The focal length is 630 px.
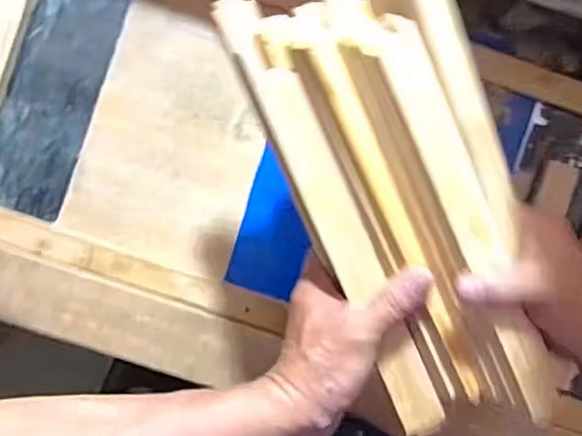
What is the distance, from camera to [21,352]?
144.8 centimetres

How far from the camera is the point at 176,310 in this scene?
1.925ft

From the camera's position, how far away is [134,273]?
0.599 metres

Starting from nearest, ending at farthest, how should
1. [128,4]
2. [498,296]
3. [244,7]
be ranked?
[498,296], [244,7], [128,4]

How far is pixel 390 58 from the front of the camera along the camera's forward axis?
0.359 m

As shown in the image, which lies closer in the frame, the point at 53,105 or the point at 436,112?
the point at 436,112

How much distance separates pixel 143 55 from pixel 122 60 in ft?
0.067

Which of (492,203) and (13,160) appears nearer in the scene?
(492,203)

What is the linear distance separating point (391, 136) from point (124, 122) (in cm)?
32.0

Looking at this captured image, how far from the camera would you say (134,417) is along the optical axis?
0.361 metres

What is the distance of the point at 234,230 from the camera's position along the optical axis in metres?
0.611

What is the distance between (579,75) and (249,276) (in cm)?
37.7

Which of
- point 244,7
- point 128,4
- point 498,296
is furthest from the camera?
point 128,4

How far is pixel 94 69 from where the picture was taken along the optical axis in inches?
23.74

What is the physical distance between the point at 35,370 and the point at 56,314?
0.974 m

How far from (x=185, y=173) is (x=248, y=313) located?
147mm

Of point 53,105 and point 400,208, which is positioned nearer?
point 400,208

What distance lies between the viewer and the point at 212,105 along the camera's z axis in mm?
594

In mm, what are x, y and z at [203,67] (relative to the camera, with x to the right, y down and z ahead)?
(-82, -143, 590)

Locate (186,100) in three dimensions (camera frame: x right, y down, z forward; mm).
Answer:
(-99, -112, 597)

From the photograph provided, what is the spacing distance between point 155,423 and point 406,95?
0.236 metres

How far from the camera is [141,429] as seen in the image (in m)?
0.357

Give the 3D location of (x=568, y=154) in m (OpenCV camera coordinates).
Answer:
(0.273, -0.063, 0.599)
